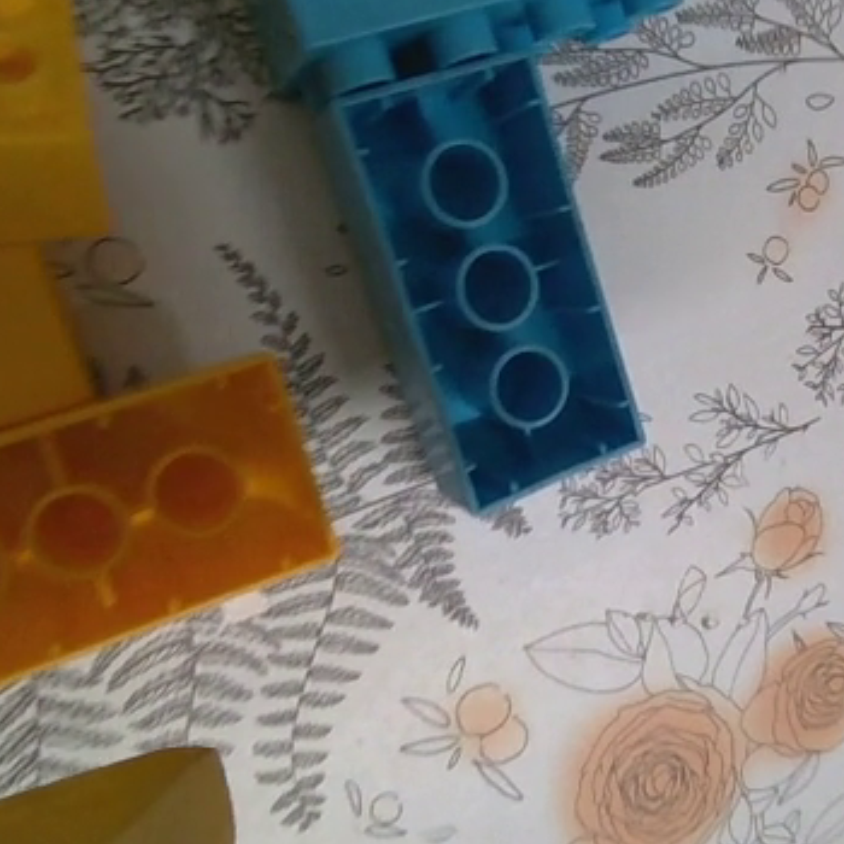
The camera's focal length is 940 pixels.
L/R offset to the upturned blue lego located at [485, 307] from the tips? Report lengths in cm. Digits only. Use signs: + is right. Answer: -1.1
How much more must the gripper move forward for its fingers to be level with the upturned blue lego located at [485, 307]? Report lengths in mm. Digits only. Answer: 72
